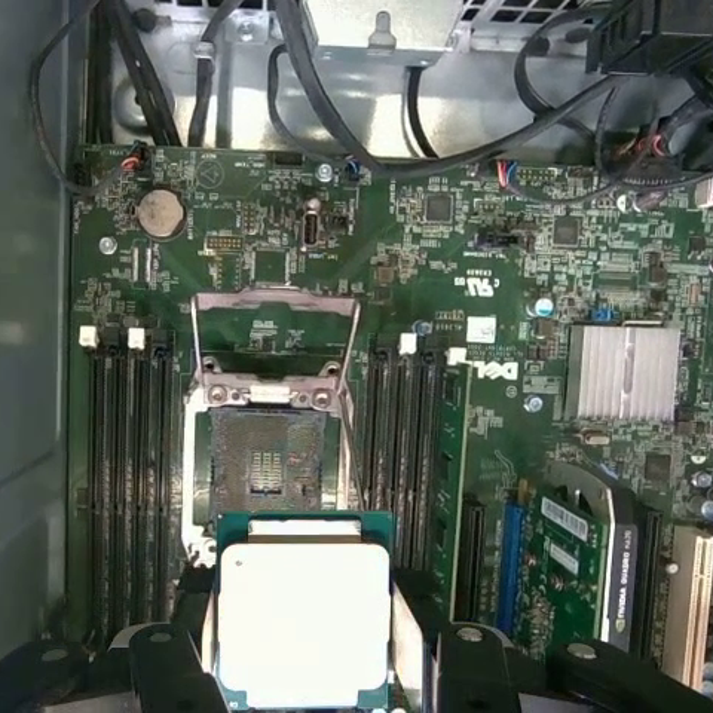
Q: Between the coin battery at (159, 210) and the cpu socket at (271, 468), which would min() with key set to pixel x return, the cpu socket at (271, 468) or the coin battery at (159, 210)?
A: the coin battery
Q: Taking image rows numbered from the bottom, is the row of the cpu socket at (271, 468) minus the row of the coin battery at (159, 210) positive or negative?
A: negative
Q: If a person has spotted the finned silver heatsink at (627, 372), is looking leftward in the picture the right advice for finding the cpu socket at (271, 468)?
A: yes
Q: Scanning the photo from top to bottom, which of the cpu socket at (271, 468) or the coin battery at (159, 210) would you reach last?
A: the cpu socket
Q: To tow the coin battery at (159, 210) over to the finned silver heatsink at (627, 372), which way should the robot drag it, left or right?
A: right
